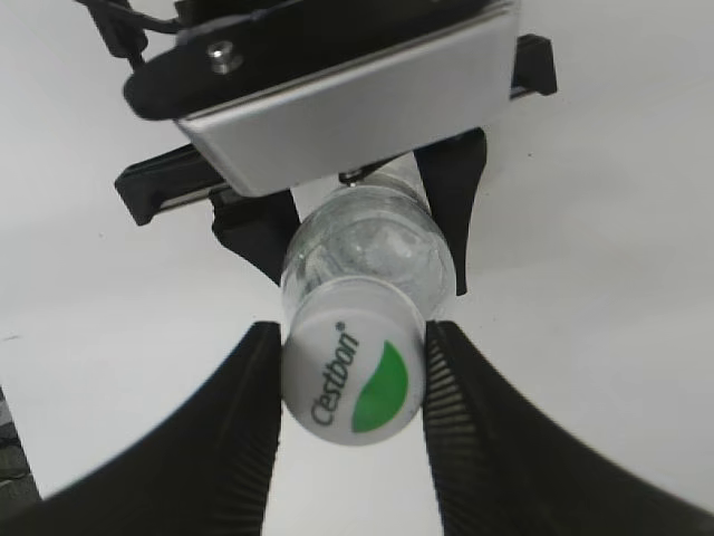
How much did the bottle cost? Can't tell from the photo
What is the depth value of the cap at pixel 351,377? 12 cm
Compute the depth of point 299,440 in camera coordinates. 32 cm
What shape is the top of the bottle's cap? Round
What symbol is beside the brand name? A green leaf shape
